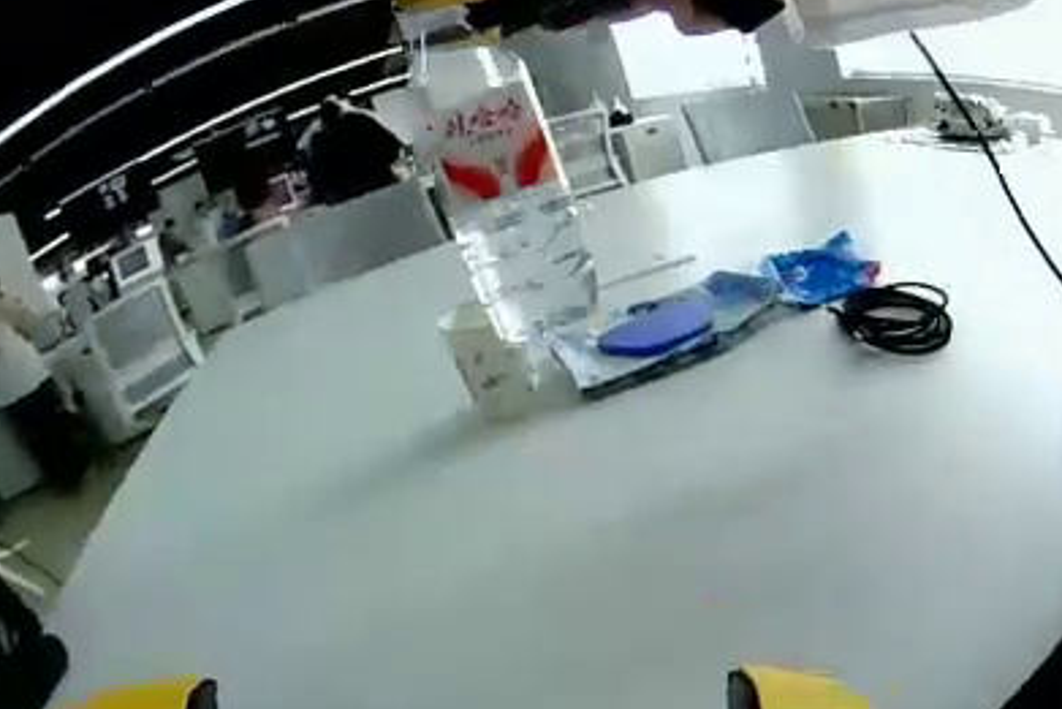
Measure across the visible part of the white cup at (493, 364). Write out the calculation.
Actual span ≈ 9.9 cm
Opposite edges: (465, 304), (518, 417)
Span in pixels = √((518 − 465)² + (417 − 304)²) = 125 px
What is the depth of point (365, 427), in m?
0.502
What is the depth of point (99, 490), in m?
2.823
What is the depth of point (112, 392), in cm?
226.8
